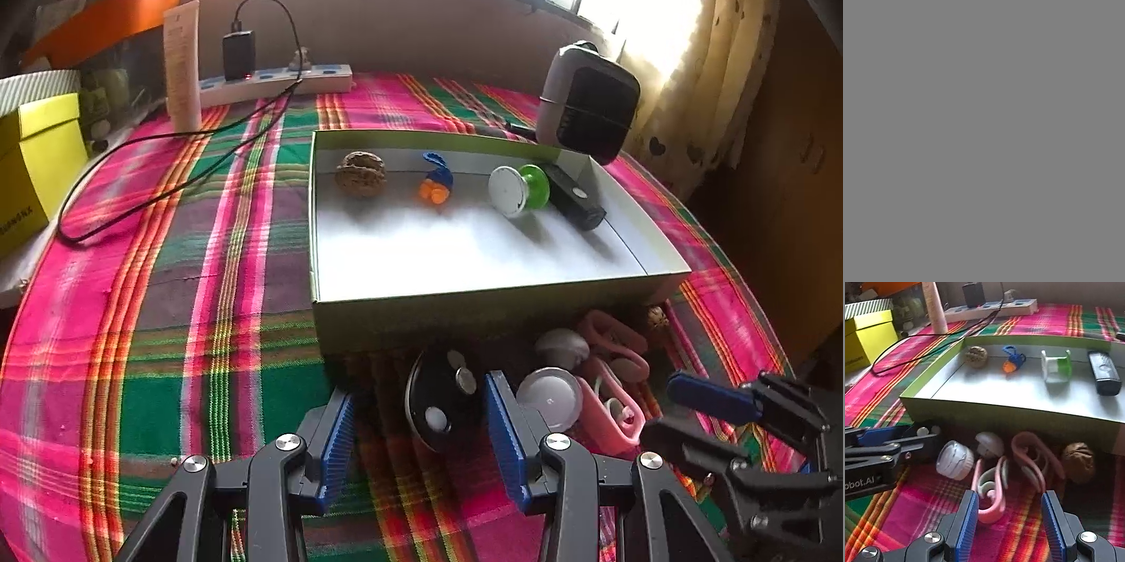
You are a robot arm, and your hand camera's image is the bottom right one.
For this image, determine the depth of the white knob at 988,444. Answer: 15.8 centimeters
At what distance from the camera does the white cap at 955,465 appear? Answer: 15.1 centimeters
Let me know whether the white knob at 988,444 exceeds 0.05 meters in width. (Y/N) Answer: N
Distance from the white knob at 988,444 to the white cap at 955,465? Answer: 2.9 centimeters
